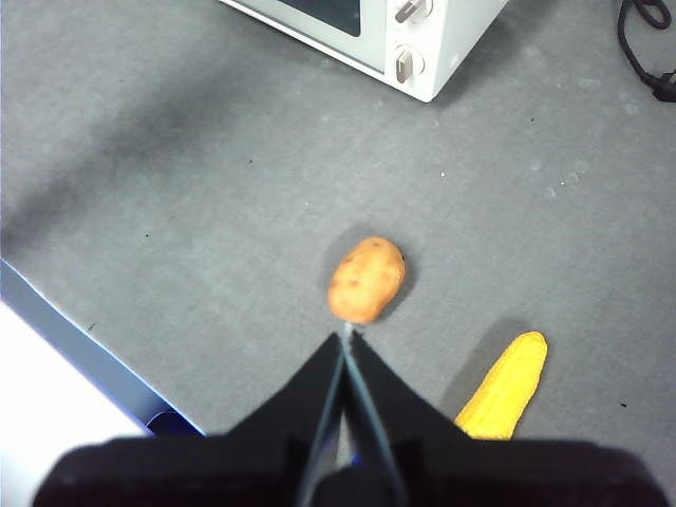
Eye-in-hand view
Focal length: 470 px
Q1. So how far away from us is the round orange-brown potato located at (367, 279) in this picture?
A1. Around 443 mm.

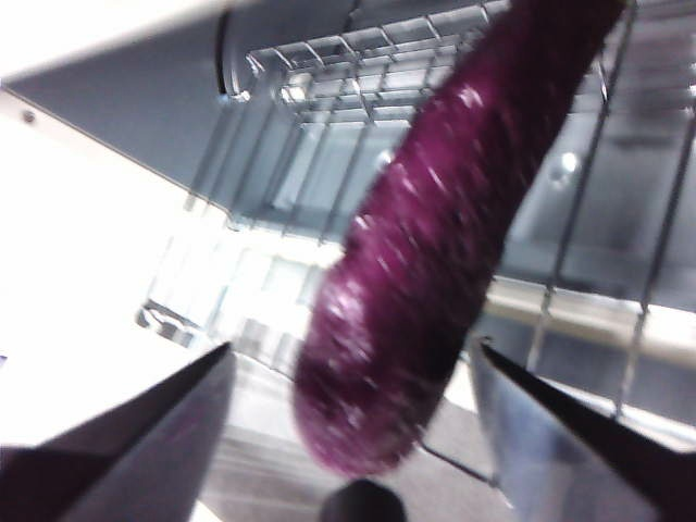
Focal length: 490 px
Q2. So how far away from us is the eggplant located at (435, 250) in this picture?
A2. Around 112 mm.

